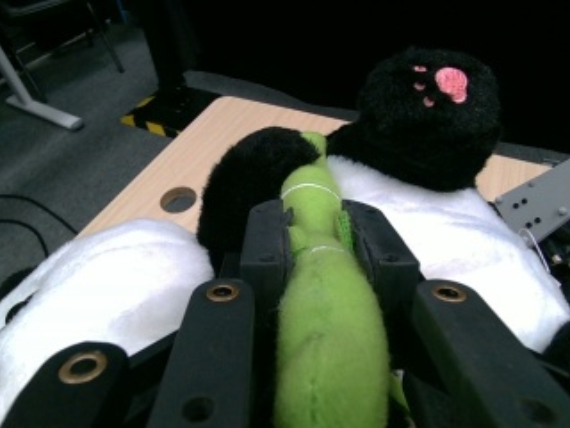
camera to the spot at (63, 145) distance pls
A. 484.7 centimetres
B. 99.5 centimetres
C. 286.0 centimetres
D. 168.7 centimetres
D.

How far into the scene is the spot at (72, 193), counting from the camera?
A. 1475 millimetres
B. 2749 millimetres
A.

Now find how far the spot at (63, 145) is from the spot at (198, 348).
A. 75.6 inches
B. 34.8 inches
A.

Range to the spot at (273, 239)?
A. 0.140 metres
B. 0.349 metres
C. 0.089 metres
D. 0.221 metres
C.

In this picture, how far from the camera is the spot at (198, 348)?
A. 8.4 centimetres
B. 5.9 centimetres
B.

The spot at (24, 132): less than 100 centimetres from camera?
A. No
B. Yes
A.

